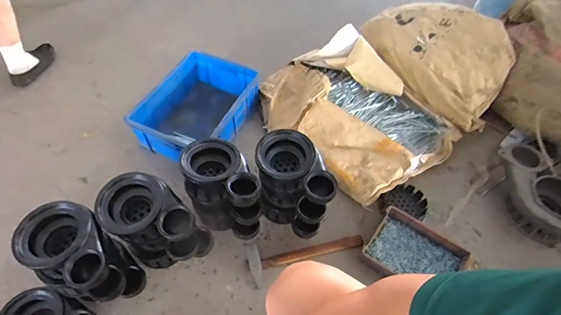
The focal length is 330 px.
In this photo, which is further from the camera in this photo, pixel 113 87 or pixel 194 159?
pixel 113 87

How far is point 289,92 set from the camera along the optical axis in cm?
119.1

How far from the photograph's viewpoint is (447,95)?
3.713 feet

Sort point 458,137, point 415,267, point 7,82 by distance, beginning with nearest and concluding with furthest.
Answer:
point 415,267 → point 458,137 → point 7,82

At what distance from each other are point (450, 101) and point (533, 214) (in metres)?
0.413

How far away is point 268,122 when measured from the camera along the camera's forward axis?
44.69 inches

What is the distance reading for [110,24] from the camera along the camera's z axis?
1451mm

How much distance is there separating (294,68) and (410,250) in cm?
74.0

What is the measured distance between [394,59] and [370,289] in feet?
3.374

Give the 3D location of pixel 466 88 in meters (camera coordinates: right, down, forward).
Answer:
(0.602, -0.223, 1.109)

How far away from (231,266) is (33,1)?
1.578 m

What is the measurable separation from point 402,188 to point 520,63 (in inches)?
21.41

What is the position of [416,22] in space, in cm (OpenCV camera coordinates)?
(48.1, -48.1, 121.3)

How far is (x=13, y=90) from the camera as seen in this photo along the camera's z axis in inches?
47.69

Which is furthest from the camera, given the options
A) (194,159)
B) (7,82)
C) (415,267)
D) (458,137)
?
(7,82)

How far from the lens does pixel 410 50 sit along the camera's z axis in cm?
116.3

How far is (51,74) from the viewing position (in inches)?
49.99

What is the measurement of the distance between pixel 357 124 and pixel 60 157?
98.5cm

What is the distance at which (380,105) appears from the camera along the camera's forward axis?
119.4cm

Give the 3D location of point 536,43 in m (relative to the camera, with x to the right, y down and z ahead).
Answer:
(0.817, -0.364, 1.109)

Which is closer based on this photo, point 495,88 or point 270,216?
point 270,216

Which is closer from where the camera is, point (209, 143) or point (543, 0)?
point (209, 143)

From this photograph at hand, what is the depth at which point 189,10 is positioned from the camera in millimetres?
1379
